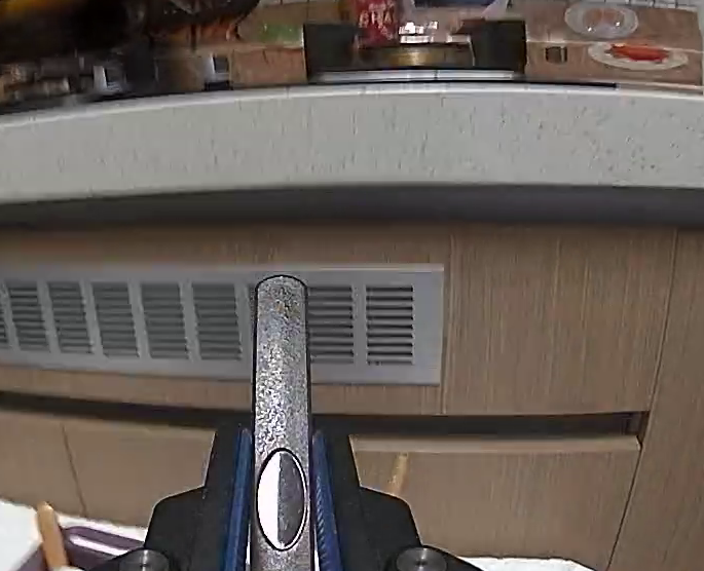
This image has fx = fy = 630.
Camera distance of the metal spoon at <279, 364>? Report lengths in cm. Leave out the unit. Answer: 14.5
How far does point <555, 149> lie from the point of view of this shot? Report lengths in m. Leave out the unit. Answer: 0.328
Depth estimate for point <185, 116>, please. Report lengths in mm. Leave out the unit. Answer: 340
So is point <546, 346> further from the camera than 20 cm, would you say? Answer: yep
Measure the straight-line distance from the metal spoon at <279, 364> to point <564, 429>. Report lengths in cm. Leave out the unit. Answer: 33.8
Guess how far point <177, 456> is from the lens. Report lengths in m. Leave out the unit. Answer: 0.451
